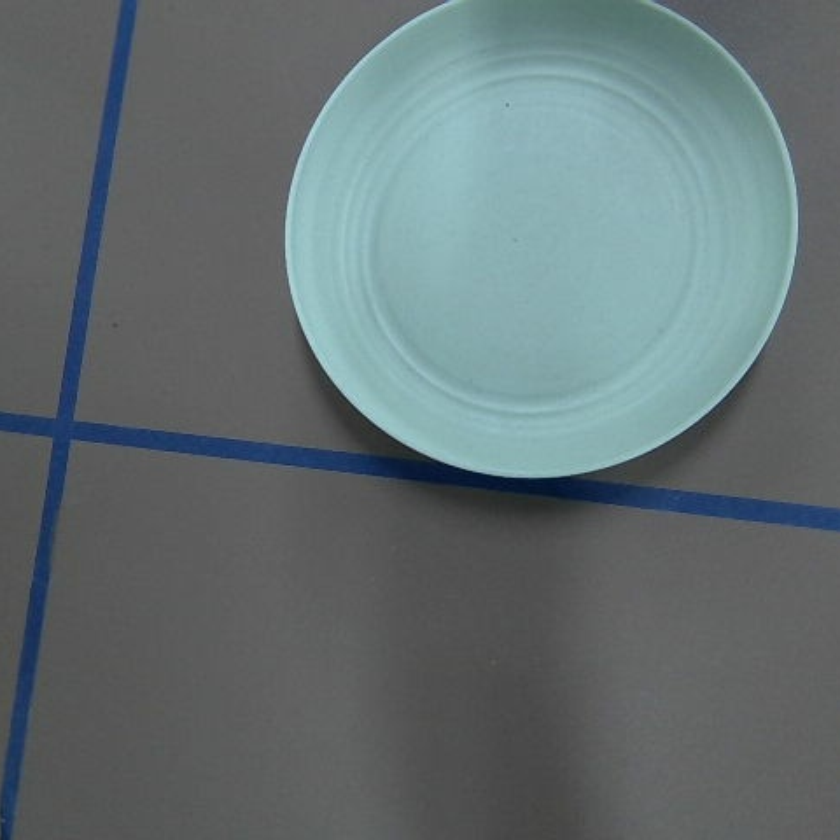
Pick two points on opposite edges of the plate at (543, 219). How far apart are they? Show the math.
Actual span ≈ 23.0 cm
Opposite edges: (286, 238), (795, 238)
Span in the image = 795 - 286 = 509 px
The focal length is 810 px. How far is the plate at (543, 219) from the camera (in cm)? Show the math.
Distance from the camera = focal length · actual span / span in the image = 810 · 23.0 / 509 = 36.6 cm
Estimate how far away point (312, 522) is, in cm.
40.5
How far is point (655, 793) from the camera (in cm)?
36.9
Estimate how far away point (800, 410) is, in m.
0.371
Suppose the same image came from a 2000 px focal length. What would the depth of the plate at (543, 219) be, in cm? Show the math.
Distance from the camera = focal length · actual span / span in the image = 2000 · 23.0 / 509 = 90.4 cm
